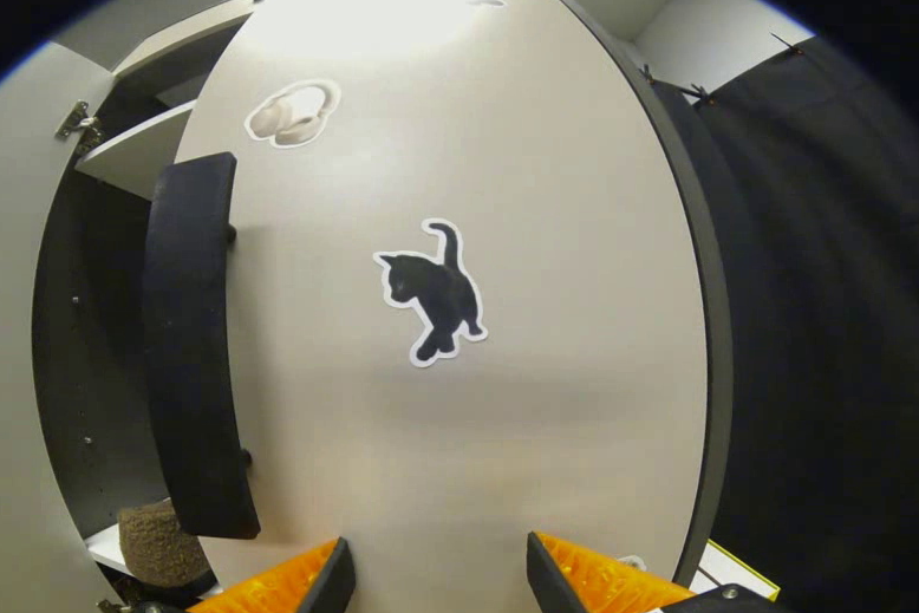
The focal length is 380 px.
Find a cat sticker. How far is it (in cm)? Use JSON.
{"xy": [430, 285], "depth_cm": 13.2}
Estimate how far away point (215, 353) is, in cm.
9.8
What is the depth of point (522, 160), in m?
0.13
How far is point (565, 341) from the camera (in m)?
0.14
